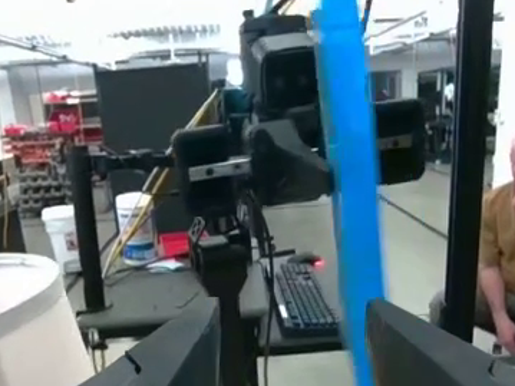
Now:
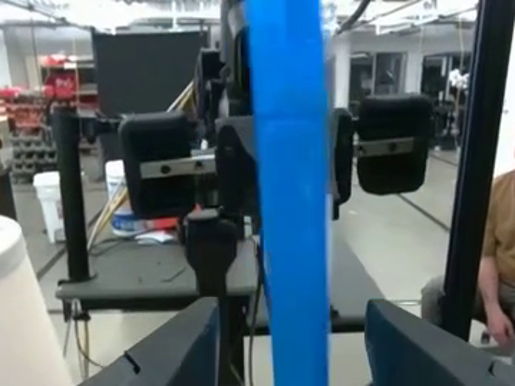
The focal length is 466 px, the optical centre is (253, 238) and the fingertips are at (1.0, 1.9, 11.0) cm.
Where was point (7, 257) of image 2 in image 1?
[50, 292]
